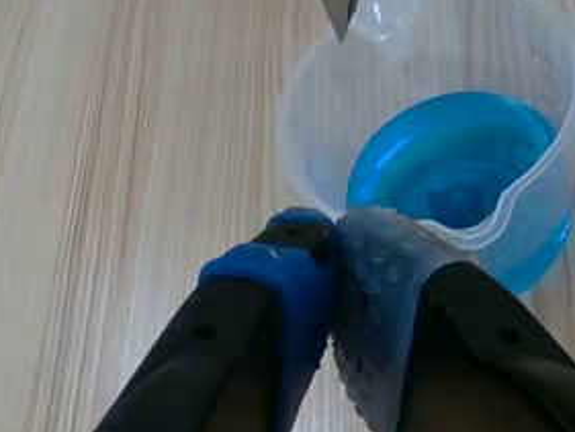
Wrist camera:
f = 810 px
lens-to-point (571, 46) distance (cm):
23
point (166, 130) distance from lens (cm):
40
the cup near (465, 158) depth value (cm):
31
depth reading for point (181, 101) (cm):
41
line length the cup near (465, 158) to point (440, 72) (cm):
3
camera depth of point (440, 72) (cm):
30
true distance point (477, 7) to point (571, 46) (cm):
4
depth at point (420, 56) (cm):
29
